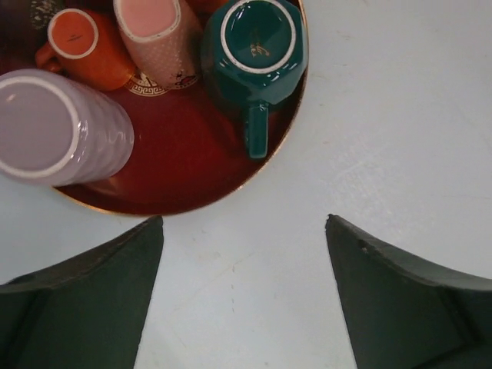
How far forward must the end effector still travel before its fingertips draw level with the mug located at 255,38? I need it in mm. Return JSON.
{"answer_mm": 108}

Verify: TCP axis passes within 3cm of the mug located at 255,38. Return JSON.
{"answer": false}

